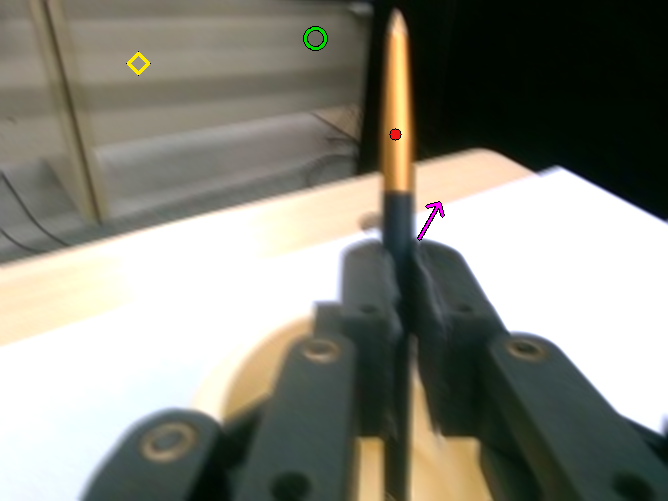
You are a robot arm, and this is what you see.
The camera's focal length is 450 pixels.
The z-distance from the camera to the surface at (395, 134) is 84 mm.
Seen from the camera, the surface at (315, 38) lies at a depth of 1539 mm.
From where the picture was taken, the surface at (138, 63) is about 1234 mm away.
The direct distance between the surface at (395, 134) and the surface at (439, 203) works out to 381 mm.
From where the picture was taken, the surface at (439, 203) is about 451 mm away.
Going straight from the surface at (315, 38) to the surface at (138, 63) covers 596 mm.
